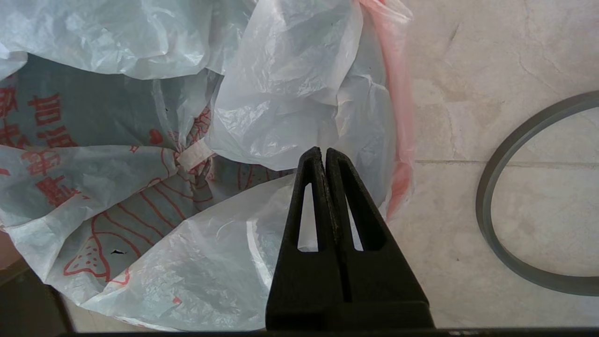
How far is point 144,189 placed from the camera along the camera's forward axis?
257 millimetres

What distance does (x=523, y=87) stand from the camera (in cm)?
33.4

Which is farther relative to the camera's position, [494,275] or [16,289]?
[16,289]

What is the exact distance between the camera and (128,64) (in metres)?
0.149

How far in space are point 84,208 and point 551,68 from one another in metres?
0.456

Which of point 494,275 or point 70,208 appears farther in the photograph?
point 494,275

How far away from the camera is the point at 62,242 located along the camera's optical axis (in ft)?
0.631

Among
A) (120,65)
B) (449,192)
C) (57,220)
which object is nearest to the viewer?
(120,65)

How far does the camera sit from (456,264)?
1.379 ft

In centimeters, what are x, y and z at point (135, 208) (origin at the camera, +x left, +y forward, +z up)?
(13.0, 24.0, -3.1)

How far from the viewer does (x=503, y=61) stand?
332 millimetres

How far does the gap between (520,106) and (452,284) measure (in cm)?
25.6

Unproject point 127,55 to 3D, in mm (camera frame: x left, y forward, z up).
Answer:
(83, 145, 55)

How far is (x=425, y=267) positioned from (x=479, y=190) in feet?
0.446

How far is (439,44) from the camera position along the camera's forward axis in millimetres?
342

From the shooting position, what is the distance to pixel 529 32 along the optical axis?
1.043 feet

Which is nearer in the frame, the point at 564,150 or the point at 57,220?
the point at 57,220

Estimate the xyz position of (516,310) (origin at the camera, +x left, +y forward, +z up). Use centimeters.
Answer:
(-30.4, 41.9, -19.7)

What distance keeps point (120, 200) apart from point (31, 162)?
0.058m

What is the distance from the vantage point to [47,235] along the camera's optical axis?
18.8cm

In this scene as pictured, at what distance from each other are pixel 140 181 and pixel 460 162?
1.168ft

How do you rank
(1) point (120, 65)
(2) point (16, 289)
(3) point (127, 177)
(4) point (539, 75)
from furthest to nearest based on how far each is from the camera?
1. (2) point (16, 289)
2. (4) point (539, 75)
3. (3) point (127, 177)
4. (1) point (120, 65)

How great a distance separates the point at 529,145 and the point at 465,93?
0.319ft
